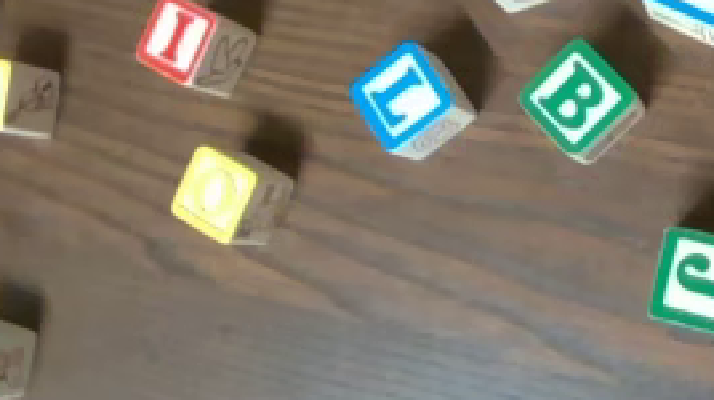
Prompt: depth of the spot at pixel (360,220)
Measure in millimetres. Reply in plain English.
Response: The camera sees the spot at pixel (360,220) at a depth of 347 mm.

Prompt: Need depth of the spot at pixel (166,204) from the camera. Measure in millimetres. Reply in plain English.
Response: In camera coordinates, the spot at pixel (166,204) has a depth of 386 mm.

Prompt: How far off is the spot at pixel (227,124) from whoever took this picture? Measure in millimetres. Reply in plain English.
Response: Along the camera's viewing axis, the spot at pixel (227,124) is 375 mm out.

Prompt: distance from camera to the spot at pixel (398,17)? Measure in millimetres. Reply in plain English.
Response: The scene depth at the spot at pixel (398,17) is 345 mm.

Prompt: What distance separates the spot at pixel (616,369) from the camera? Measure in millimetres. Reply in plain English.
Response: The spot at pixel (616,369) lies at roughly 302 mm from the camera.

